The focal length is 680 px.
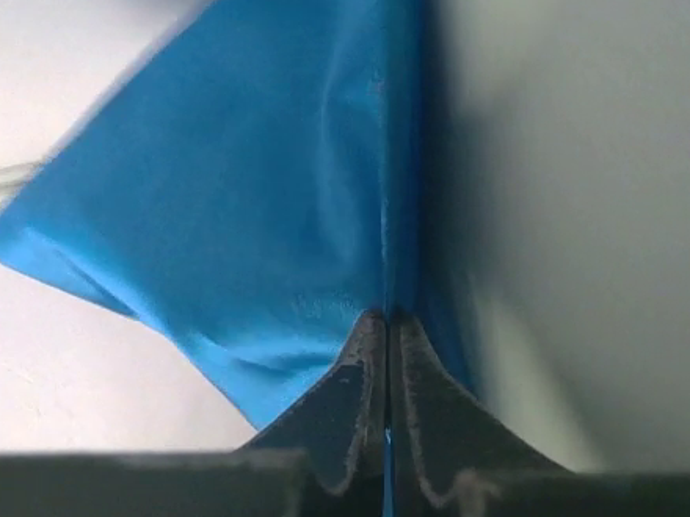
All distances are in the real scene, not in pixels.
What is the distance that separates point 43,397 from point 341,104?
58.7 cm

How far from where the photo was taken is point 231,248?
20.5 centimetres

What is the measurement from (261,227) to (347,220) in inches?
1.16

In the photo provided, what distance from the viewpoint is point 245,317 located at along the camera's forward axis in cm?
19.6

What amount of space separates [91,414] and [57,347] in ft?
0.244

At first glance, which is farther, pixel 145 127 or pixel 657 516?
pixel 145 127

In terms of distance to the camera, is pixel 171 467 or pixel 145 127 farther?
pixel 145 127

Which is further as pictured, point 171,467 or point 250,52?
point 250,52

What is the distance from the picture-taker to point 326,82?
207mm

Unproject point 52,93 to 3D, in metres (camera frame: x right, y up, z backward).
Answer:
(-0.209, 0.119, -0.498)

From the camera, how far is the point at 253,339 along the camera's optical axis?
0.634 feet

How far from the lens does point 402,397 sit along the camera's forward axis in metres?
0.098

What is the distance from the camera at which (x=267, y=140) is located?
0.212 meters

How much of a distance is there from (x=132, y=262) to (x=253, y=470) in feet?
0.634

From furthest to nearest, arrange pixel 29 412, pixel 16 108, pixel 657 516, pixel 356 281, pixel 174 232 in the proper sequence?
1. pixel 29 412
2. pixel 16 108
3. pixel 174 232
4. pixel 356 281
5. pixel 657 516

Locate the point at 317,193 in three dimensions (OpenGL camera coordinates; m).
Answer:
(-0.008, 0.019, -0.197)

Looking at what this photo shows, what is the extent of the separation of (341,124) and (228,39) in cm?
5.7

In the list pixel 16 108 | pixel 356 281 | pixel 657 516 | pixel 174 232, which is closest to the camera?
pixel 657 516

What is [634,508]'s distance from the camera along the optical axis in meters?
0.031

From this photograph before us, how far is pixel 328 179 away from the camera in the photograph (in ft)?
0.639

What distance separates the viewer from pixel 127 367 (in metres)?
0.691

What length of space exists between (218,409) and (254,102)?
53.8cm

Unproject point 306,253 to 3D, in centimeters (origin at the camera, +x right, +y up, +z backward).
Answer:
(-1.0, 0.2, -19.2)
